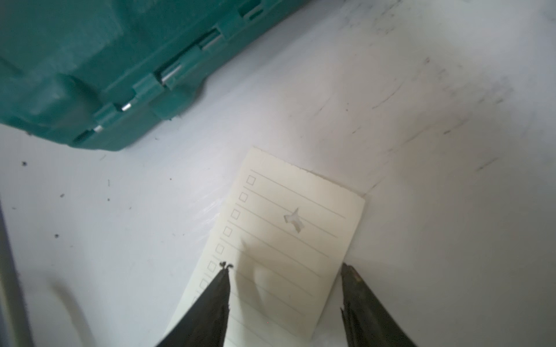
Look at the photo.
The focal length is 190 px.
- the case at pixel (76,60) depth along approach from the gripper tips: 1.1 inches
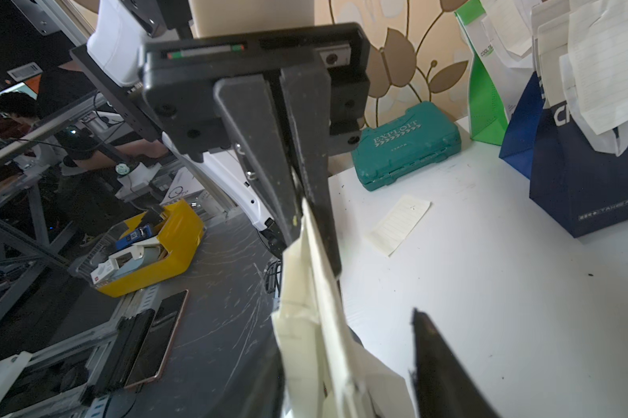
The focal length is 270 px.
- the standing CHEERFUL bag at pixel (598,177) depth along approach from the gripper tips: 10.0 inches
